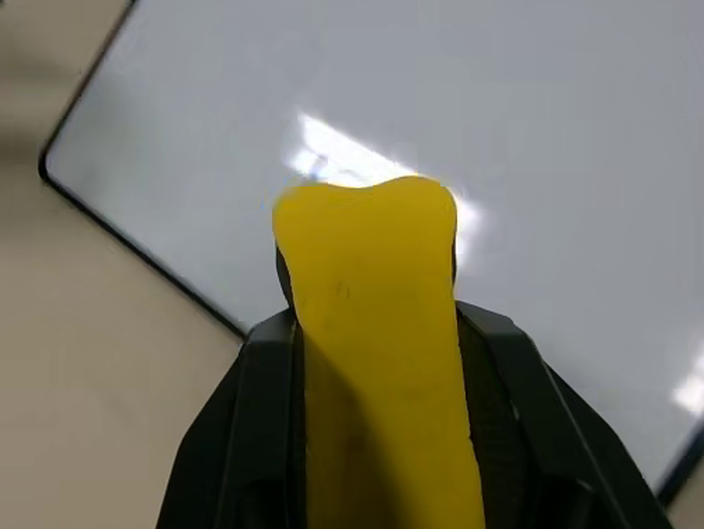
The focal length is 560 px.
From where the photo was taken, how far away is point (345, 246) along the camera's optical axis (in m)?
0.10

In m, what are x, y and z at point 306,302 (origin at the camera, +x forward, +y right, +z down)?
(0.091, -0.008, 0.006)

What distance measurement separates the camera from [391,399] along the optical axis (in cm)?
8.4

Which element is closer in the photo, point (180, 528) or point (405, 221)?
point (180, 528)

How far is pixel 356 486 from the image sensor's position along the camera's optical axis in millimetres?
81

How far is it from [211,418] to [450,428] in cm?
3.5

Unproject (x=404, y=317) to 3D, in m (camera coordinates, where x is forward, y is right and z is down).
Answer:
(0.089, 0.008, 0.009)

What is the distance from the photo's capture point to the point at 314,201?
100mm

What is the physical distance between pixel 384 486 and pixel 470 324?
0.03 m

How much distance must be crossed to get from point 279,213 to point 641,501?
6.9 centimetres

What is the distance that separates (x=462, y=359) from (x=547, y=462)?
1.10 inches

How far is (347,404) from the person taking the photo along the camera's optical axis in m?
0.08

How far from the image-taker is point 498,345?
0.08 meters

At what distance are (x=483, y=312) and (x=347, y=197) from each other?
0.101 ft

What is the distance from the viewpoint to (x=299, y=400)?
0.08m

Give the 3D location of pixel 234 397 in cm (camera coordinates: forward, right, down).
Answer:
(7.3, -1.6, 1.8)

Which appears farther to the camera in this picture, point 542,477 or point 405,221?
point 405,221

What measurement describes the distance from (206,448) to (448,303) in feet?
0.14

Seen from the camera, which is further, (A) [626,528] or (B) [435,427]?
(B) [435,427]

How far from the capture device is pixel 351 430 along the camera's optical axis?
8.3 centimetres

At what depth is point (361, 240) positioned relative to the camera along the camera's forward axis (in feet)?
0.31
